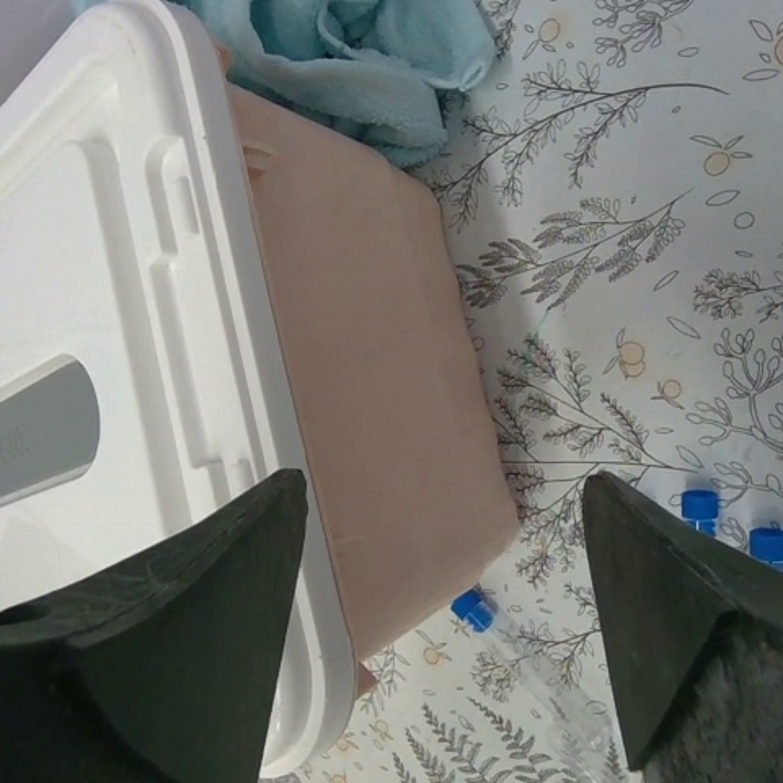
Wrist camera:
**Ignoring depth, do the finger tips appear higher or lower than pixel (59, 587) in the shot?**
higher

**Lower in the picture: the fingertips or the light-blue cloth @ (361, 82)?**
the fingertips

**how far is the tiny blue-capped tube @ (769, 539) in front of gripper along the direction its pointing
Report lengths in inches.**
1.3 in

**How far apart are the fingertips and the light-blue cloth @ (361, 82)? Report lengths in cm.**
18.4 cm

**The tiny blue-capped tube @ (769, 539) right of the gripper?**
yes

